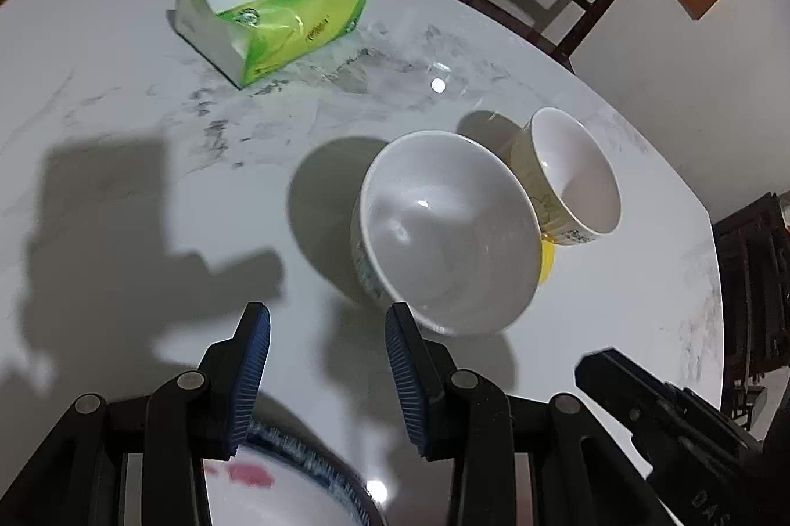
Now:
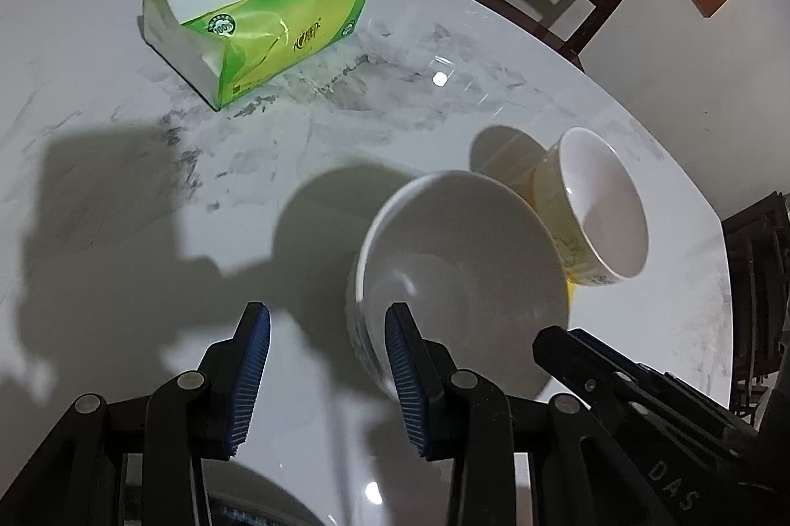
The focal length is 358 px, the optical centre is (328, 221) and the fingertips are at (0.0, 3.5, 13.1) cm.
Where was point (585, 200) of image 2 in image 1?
[562, 174]
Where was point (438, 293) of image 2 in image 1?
[428, 243]
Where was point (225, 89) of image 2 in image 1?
[249, 71]
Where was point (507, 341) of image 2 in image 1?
[492, 299]
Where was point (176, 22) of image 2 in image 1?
[211, 13]
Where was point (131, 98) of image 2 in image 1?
[164, 78]
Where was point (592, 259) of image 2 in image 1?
[566, 215]
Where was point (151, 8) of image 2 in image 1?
[185, 3]
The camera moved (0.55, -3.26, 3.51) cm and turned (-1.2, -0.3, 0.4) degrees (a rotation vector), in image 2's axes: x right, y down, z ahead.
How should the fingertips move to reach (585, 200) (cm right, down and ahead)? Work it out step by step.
Same point in image 1: (562, 174)
Lens distortion: too large to triangulate
Depth ~ 24.6 cm
Right of the camera ~ 21.8 cm
Down from the camera ~ -1.7 cm
From the fingertips = (right, down, depth) - fingertips = (21.8, -1.7, 24.6) - (0.0, 3.5, 13.1) = (21.8, -5.2, 11.5) cm
Between the fingers? no
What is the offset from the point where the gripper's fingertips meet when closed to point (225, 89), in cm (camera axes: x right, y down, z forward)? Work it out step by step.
Same point in image 1: (249, 71)
Lens distortion: too large to triangulate
Depth ~ 19.3 cm
Right of the camera ~ -6.0 cm
Down from the camera ~ -7.7 cm
From the fingertips = (right, down, depth) - fingertips = (-6.0, -7.7, 19.3) - (0.0, 3.5, 13.1) = (-6.0, -11.2, 6.2) cm
Between the fingers? no
